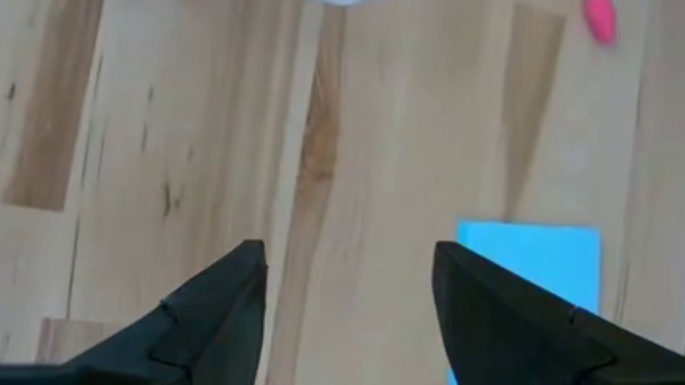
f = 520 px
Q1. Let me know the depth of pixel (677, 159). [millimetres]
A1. approximately 281 millimetres

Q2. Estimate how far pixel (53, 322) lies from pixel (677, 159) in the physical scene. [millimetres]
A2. approximately 307 millimetres

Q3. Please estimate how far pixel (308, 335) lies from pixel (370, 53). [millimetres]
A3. approximately 122 millimetres

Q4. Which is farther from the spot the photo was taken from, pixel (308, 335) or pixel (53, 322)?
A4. pixel (308, 335)

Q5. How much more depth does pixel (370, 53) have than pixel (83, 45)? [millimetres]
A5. approximately 38 millimetres

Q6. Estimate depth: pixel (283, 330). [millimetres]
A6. approximately 208 millimetres

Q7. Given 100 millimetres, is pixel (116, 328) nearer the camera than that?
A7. no

